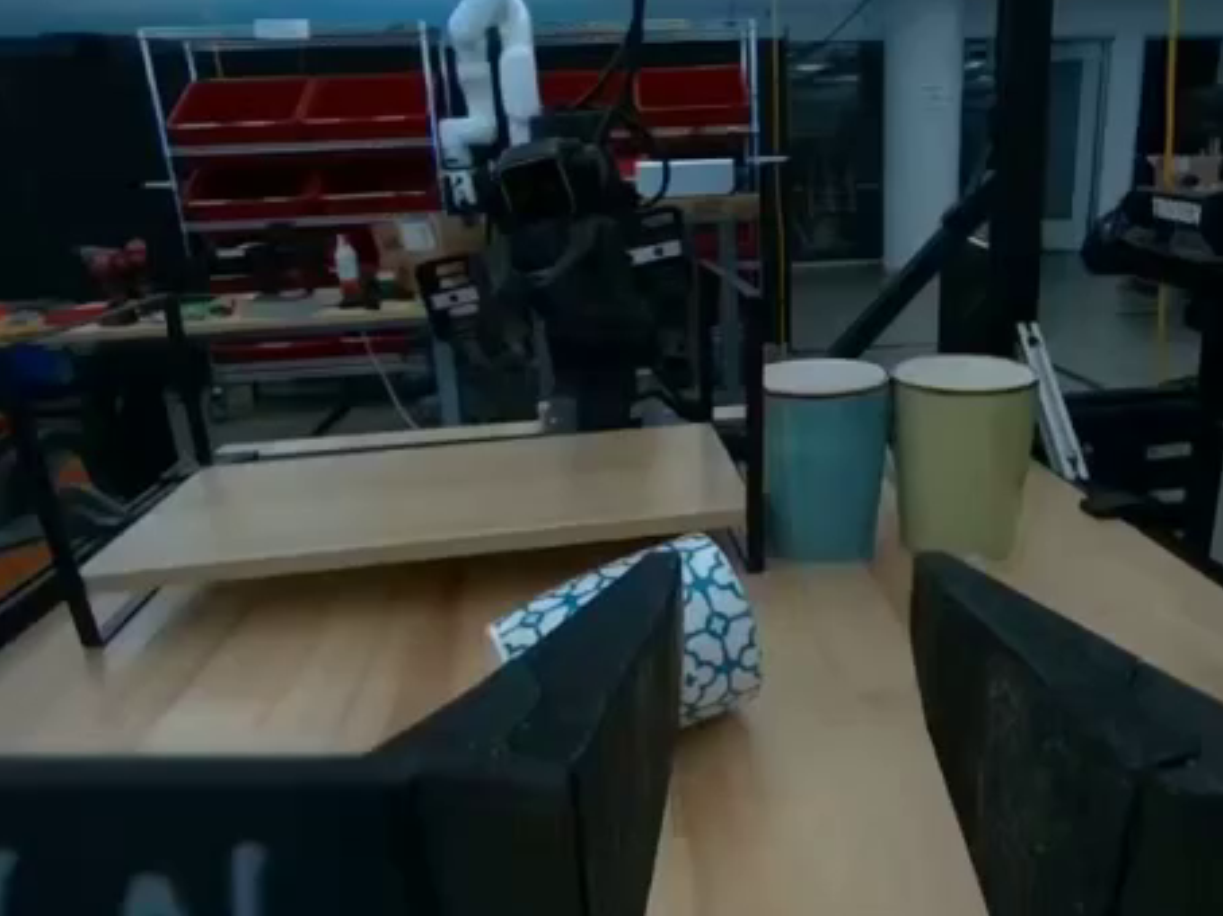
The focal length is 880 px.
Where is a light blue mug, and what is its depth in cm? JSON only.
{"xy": [825, 394], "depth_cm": 56.0}
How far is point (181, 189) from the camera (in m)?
3.57
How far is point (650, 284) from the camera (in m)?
0.60
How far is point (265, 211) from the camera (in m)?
3.59
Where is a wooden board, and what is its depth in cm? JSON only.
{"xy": [305, 515], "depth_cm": 56.8}
